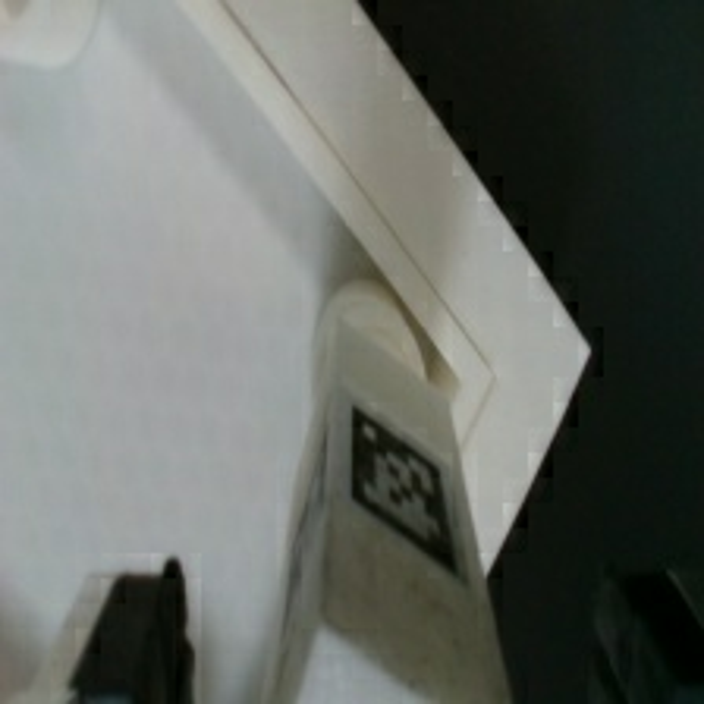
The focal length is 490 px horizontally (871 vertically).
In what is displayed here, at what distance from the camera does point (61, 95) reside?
147 mm

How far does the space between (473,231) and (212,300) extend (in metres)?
0.082

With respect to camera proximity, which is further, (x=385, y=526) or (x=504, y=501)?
(x=504, y=501)

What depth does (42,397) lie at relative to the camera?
6.19 inches

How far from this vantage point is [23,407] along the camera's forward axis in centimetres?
15.7

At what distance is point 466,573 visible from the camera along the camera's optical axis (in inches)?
3.51

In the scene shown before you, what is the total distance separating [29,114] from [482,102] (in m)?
0.138

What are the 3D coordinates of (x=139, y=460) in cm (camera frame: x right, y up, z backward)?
(-7.1, -2.1, -16.3)

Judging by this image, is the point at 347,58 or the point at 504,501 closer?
the point at 347,58

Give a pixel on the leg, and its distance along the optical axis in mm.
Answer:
(394, 473), 97 mm

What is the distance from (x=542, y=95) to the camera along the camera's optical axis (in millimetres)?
162

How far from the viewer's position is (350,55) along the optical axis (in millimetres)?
128

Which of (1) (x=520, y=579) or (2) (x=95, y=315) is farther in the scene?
(1) (x=520, y=579)

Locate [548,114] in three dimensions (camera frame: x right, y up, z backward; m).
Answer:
(0.063, 0.043, -0.163)

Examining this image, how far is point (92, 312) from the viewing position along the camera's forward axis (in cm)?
15.5

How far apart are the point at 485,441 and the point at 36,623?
0.151m

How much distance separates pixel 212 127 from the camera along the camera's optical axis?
152mm

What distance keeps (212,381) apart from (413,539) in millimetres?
95
